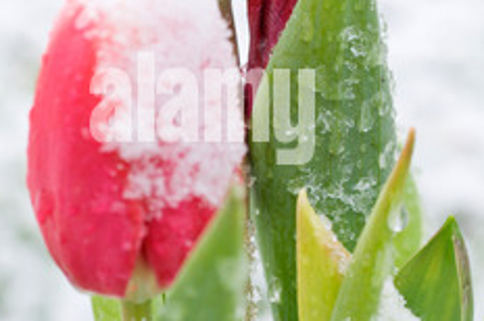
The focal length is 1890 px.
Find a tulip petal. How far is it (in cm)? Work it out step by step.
Pixel: (80, 174)
Opposite edges: (65, 9), (101, 292)
Size in the image = sqrt((101 - 65)**2 + (292 - 9)**2) = 285 px
Real size ~ 4.4 cm
Distance = focal length * real size / size in the image = 1890 * 4.4 / 285 = 29.2 cm
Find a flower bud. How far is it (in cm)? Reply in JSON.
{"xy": [132, 121], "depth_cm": 28.5}
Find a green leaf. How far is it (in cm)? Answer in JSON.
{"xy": [326, 101], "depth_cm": 34.9}
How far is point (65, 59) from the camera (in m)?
0.289
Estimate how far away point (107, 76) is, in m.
0.285
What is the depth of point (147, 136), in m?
0.286
